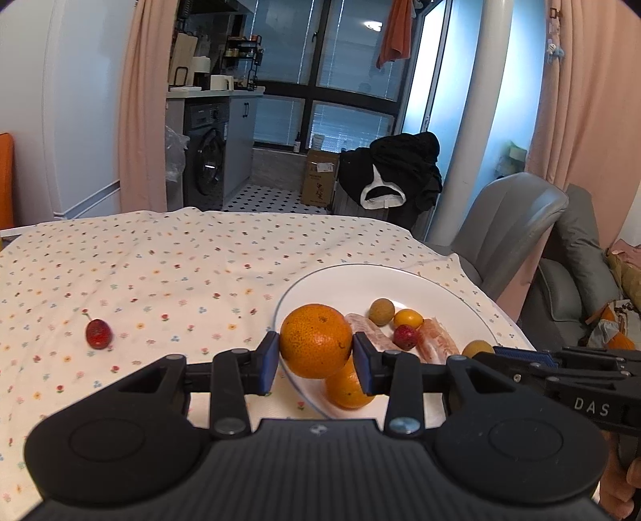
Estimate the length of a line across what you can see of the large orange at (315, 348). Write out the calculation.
True span: about 3.9 cm
Edges: (315, 303), (315, 379)
Span in pixels = 379 - 303 = 76 px
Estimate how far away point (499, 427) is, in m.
0.052
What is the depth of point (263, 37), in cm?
212.3
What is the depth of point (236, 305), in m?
0.285
